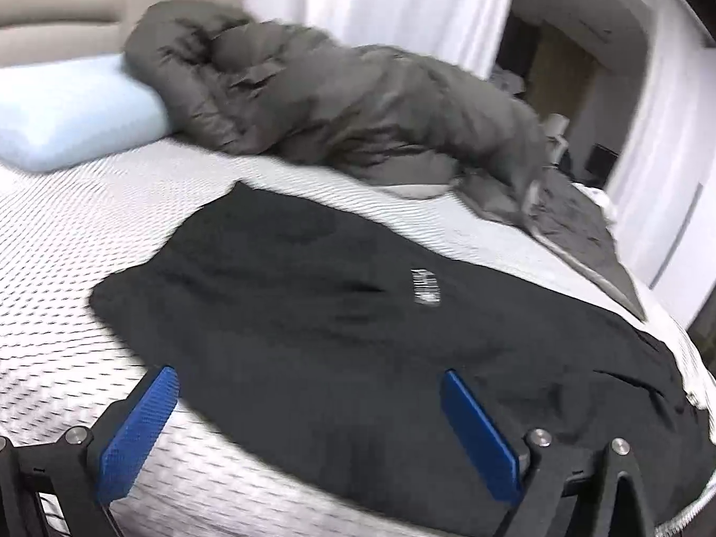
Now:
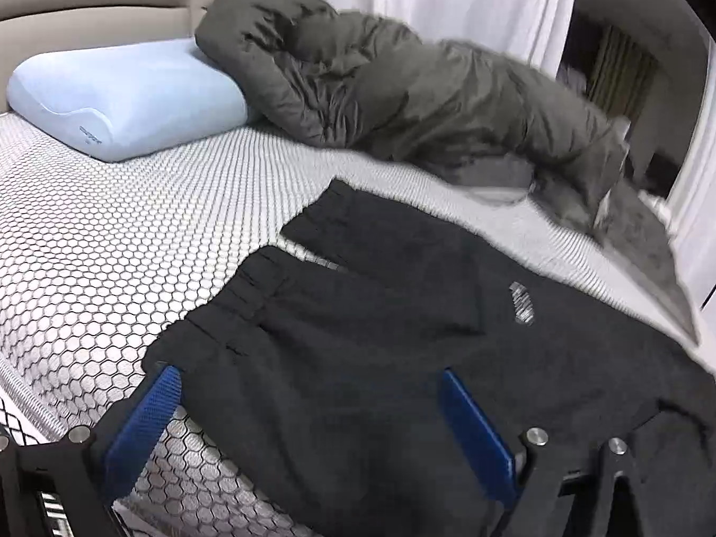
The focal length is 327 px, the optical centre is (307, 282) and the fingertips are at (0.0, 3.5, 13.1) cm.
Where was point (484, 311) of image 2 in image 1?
[384, 295]
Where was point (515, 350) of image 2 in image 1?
[427, 329]
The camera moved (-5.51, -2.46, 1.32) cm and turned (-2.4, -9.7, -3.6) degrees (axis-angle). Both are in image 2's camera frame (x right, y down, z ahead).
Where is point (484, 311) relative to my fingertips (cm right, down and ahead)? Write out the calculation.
In image 1: (384, 295)
Lens distortion: too large to triangulate
Depth ≈ 30.5 cm
Right of the camera ≈ 18.5 cm
Down from the camera ≈ 3.1 cm
From the fingertips = (right, down, depth) - fingertips = (18.5, 3.1, 30.5) - (0.0, 3.5, 13.1) = (18.5, -0.4, 17.4) cm
Would closing now pinch that exact spot? no
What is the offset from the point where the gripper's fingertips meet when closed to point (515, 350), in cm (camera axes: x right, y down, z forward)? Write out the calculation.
In image 1: (427, 329)
Lens distortion: too large to triangulate
Depth ≈ 26.9 cm
Right of the camera ≈ 20.5 cm
Down from the camera ≈ 6.7 cm
From the fingertips = (right, down, depth) - fingertips = (20.5, 6.7, 26.9) - (0.0, 3.5, 13.1) = (20.5, 3.2, 13.8) cm
Would closing now pinch that exact spot? no
